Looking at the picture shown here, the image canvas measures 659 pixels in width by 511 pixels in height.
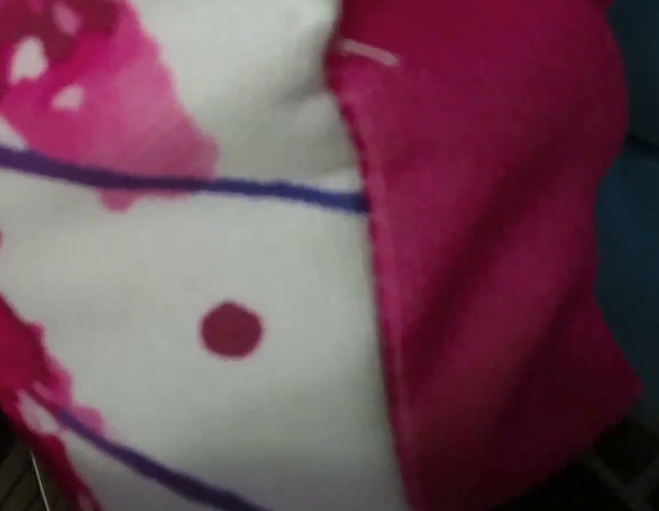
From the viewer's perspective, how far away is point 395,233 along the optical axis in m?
0.050

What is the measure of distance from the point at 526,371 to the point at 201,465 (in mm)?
37

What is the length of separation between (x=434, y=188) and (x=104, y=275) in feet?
0.104

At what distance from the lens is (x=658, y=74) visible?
0.420ft

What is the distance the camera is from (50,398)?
0.194 feet

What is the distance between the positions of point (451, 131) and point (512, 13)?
15 mm

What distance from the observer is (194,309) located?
0.051m

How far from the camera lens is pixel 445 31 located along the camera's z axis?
49 millimetres

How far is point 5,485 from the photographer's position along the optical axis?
0.959 feet

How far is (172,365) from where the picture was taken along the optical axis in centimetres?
5.4

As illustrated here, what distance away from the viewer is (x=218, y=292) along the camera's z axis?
51 millimetres

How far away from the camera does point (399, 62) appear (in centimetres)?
4.7

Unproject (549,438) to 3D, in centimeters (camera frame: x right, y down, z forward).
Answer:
(2.8, 2.3, 7.3)

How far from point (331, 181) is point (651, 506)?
0.186 feet

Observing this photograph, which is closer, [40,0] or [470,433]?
[40,0]

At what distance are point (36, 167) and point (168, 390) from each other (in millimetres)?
26

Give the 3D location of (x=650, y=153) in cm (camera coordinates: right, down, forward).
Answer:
(8.5, -2.6, 14.8)

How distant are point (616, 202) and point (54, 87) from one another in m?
0.157

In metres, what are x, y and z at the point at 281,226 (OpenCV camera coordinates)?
(-0.004, -0.002, 0.048)
